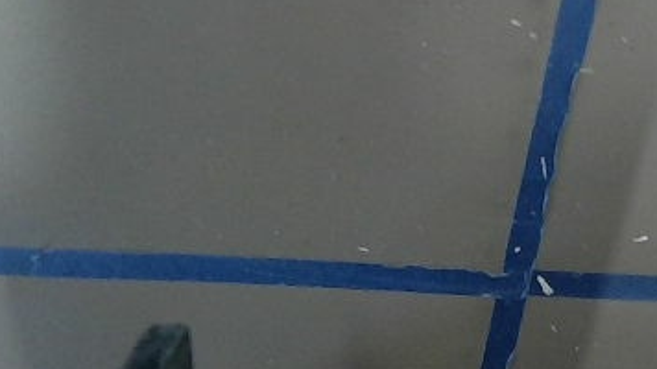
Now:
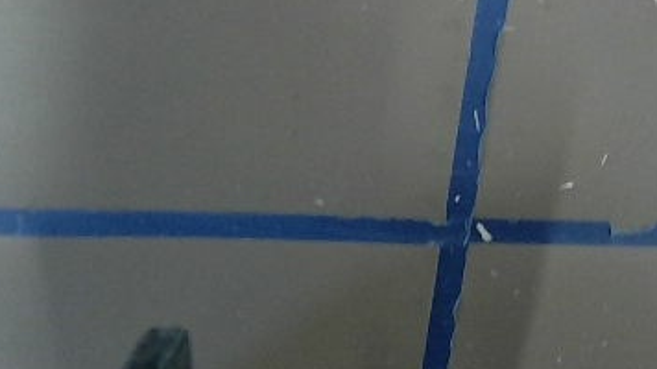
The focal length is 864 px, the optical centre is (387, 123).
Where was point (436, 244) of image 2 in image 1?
[491, 296]
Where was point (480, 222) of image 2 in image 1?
[541, 274]
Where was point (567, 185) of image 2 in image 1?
[641, 238]
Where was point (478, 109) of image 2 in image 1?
[547, 156]
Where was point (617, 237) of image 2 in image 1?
out of view
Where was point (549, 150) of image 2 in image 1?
[622, 201]
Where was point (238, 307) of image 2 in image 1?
[272, 356]
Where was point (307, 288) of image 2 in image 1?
[347, 339]
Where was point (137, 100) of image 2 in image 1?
[166, 138]
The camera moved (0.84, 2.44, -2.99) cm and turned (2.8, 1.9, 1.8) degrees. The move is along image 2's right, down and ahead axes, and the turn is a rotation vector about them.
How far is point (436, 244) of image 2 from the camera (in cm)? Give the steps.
Match in image 1: (491, 296)
Lens distortion: small
Without the rotation = (491, 296) rotated by (-2.8, -1.9, -1.8) degrees = (469, 337)
Parallax in y = 337 - 244 = 93 px
Pixels from centre = 337 - 123 = 214 px
Depth = (focal length * move down - pixels from centre * move ahead) / parallax = (864 * 2.44 - 214 * (-2.99)) / 93 = (2108.16 - (-639.86)) / 93 = 2748.02 / 93 = 29.5 cm
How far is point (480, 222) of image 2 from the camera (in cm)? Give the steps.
Match in image 1: (541, 274)
Lens distortion: small
Without the rotation = (541, 274) rotated by (-2.8, -1.9, -1.8) degrees = (518, 312)
Parallax in y = 312 - 222 = 90 px
Pixels from centre = 312 - 123 = 189 px
Depth = (focal length * move down - pixels from centre * move ahead) / parallax = (864 * 2.44 - 189 * (-2.99)) / 90 = (2108.16 - (-565.11)) / 90 = 2673.27 / 90 = 29.7 cm
